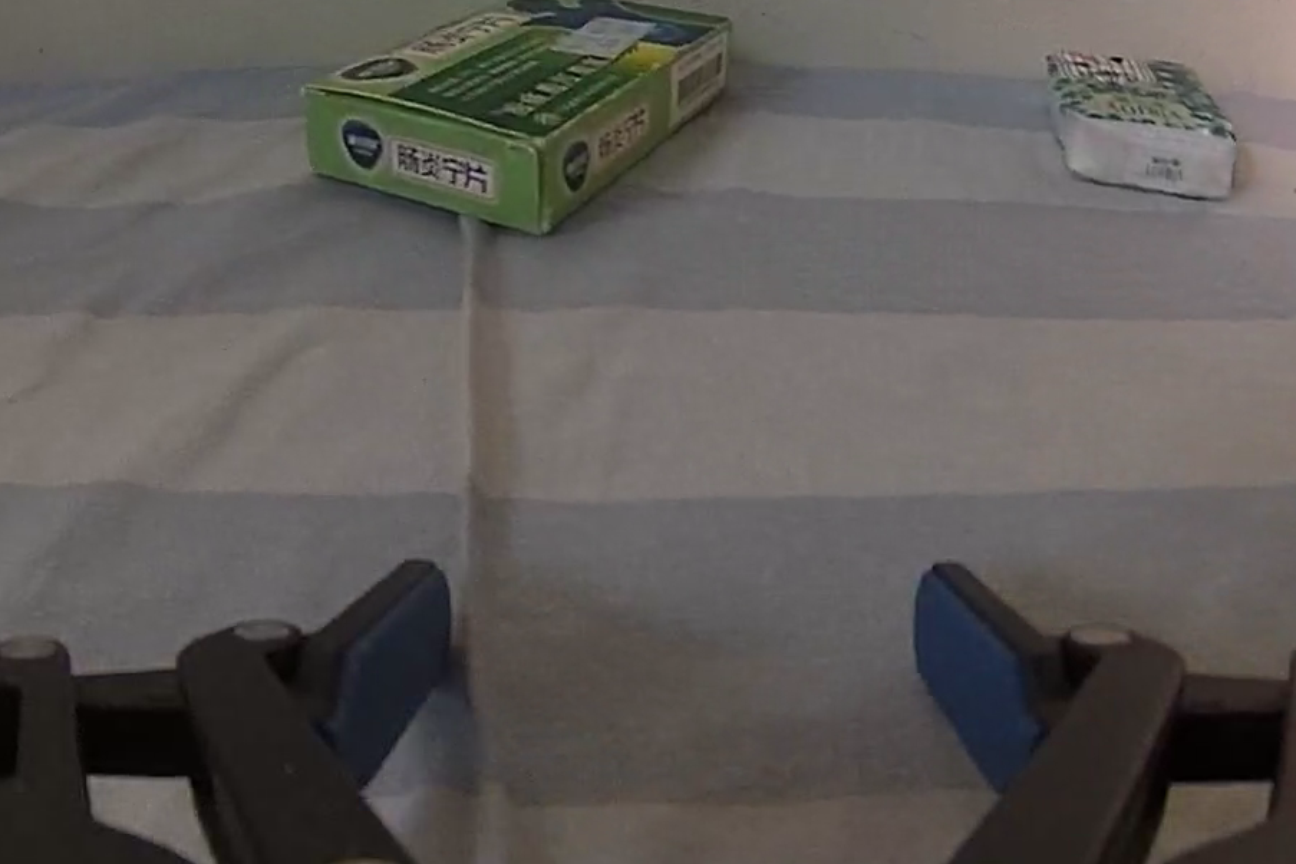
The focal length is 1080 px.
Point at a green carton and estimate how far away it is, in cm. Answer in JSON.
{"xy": [524, 106], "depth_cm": 26.8}
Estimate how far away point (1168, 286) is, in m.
0.26
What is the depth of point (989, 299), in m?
0.25
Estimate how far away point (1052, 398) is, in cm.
21.7
